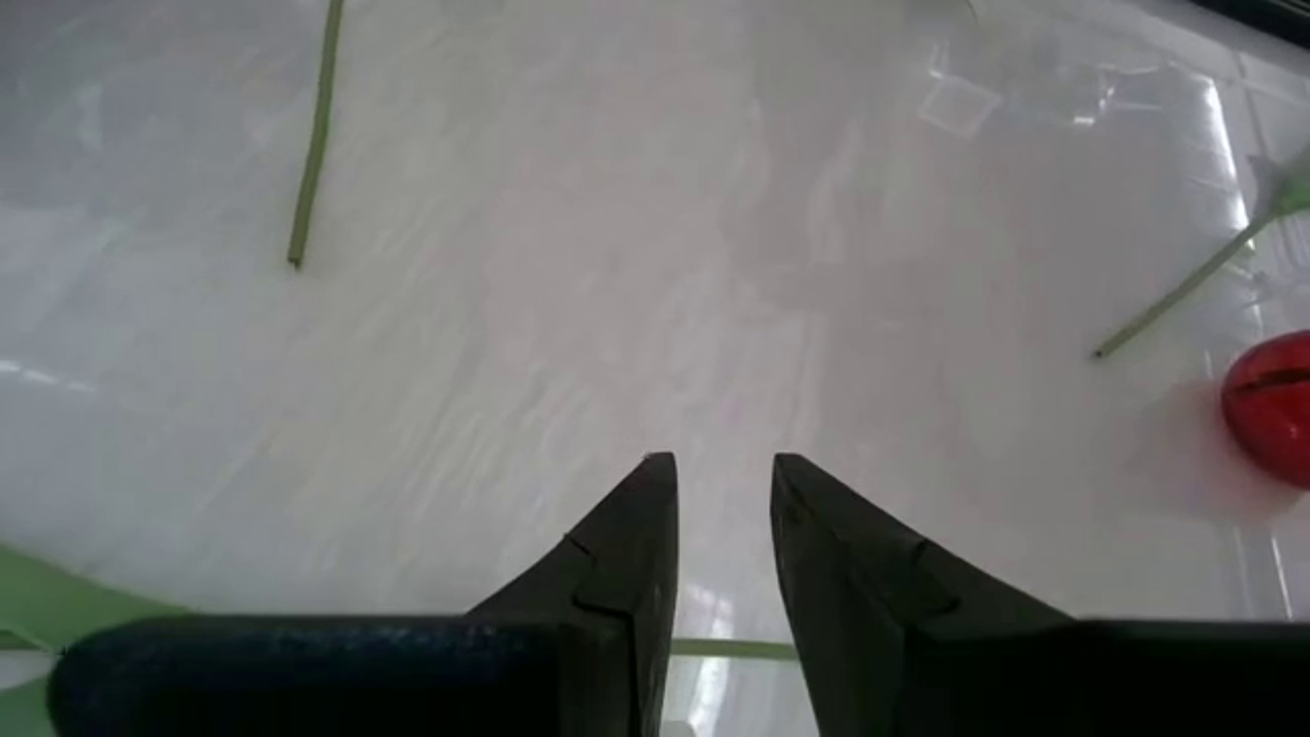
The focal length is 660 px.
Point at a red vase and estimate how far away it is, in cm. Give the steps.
Position in the image: (1265, 385)
Endpoints: (1265, 342), (1265, 469)
Size in the image = 469 - 342 = 127 px
Physical size ~ 5.5 cm
Depth = focal length * physical size / size in the image = 660 * 5.5 / 127 = 28.6 cm
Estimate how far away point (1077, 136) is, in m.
0.368
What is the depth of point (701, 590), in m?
0.212
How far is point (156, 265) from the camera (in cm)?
22.1
